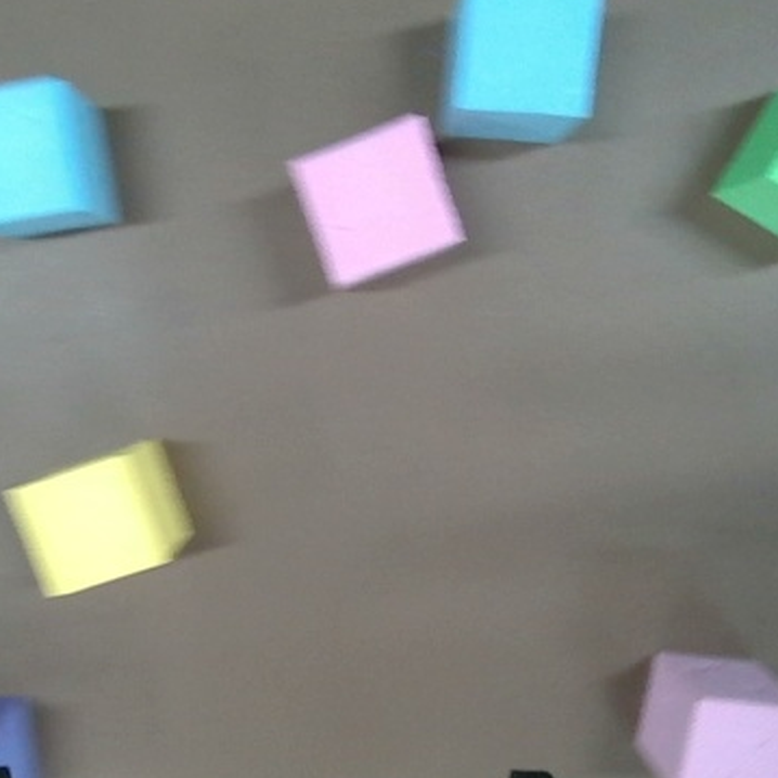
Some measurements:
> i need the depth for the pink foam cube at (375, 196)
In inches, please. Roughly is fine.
15 inches, roughly.
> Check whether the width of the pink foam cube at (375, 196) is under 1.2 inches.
no
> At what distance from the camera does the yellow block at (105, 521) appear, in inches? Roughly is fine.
17 inches from the camera.
